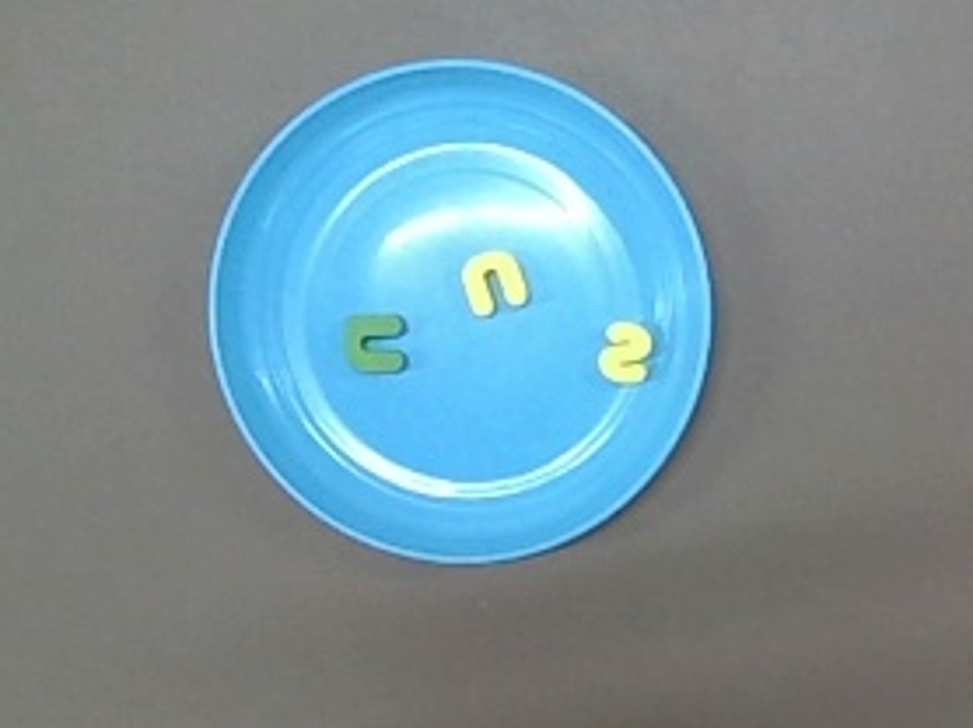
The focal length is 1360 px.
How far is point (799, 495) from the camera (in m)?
0.567
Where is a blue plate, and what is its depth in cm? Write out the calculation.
Pixel: (351, 456)
Edges: (240, 185), (681, 437)
Size in pixels = √((681 − 240)² + (437 − 185)²) = 508 px
Actual size ≈ 19.9 cm
Distance = focal length × actual size ÷ size in pixels = 1360 × 19.9 ÷ 508 = 53.3 cm
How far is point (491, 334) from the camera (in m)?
0.551
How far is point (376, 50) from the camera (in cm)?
54.3
